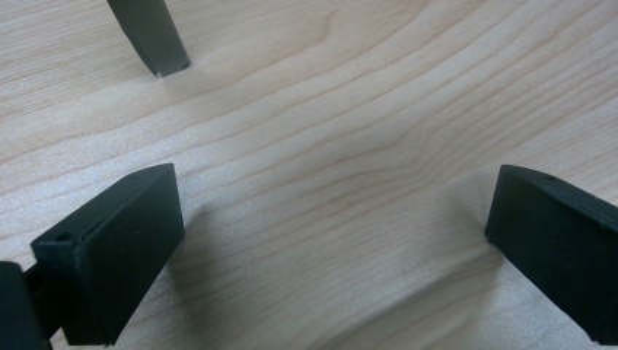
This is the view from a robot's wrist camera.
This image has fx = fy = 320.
Could you estimate how far the spot at [204, 131] is from the camera (centimetres)? Number only. -> 10.7
Which object has the greater depth, the spot at [29, 219] or the spot at [454, 104]? -> spot at [454, 104]
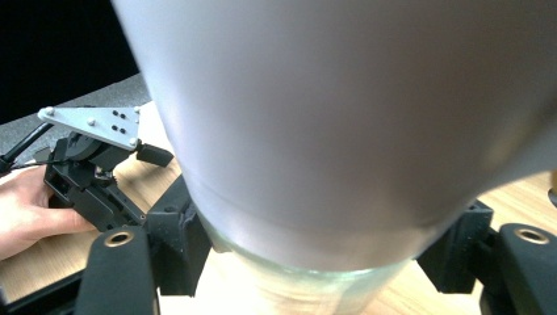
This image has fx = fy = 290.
Could you estimate how far the spot at [526, 205] is from the camera (centimetres)? Number only. -> 34.8
Which object has the greater depth, the spot at [50, 256] or the spot at [92, 32]? -> spot at [92, 32]
